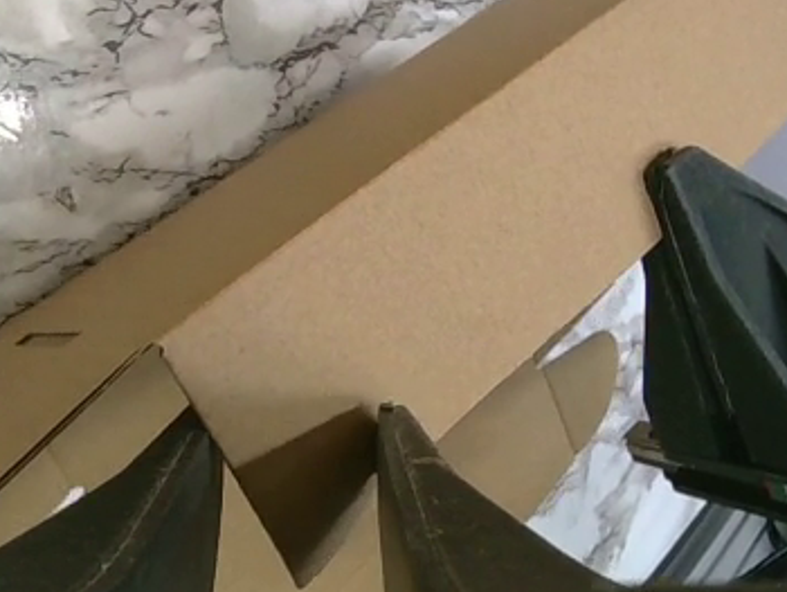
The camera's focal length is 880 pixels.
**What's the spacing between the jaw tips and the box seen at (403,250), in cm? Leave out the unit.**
3.5

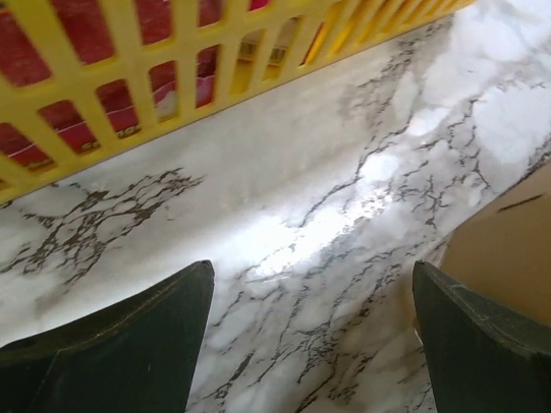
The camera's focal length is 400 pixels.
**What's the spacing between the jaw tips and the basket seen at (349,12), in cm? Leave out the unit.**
9.5

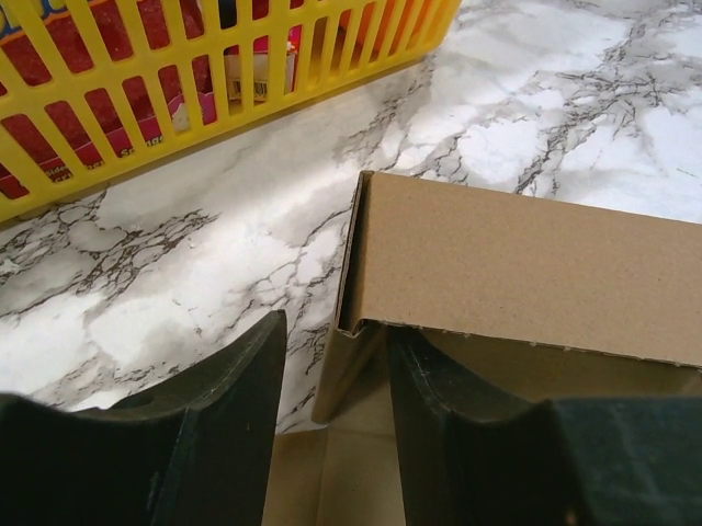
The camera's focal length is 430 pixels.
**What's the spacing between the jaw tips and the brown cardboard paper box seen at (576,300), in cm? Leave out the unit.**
7.6

